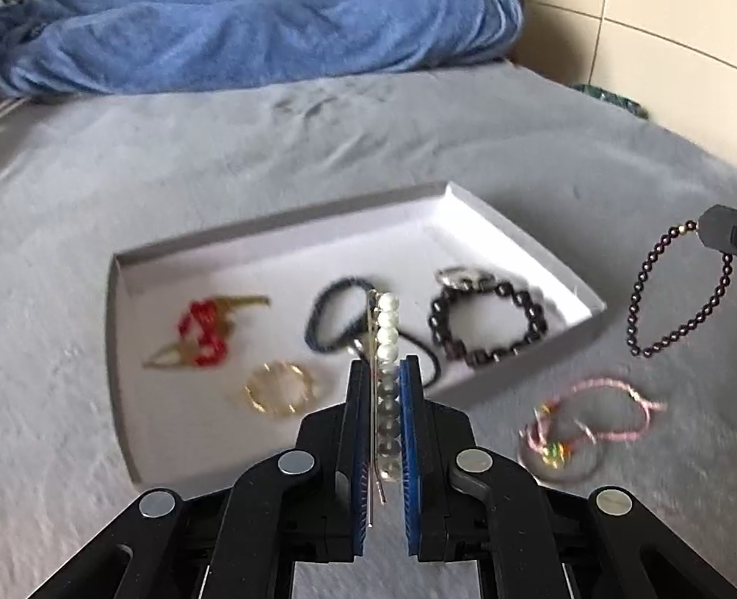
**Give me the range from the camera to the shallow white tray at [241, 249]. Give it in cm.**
33.5cm.

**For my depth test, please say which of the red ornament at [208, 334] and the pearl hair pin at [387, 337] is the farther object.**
The red ornament.

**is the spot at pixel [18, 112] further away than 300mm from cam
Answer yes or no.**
Yes.

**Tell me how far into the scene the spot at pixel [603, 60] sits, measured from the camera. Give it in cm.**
129.4cm.

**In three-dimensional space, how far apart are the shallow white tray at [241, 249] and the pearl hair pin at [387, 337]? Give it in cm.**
23.2cm.

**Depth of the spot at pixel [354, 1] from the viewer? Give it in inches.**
35.5in.

